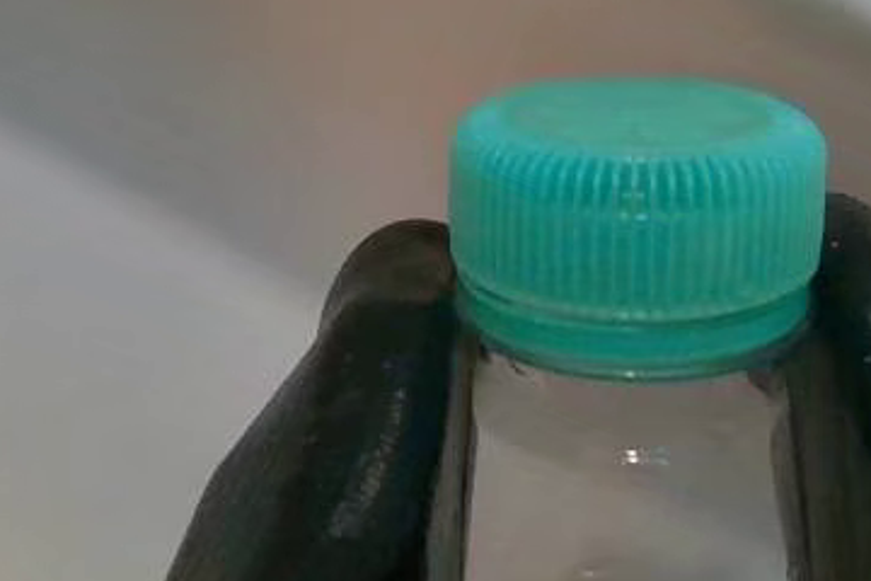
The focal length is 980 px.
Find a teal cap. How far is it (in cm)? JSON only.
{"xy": [639, 219], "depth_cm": 6.7}
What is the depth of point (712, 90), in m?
0.084
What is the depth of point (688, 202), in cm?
6.7
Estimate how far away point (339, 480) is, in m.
0.061
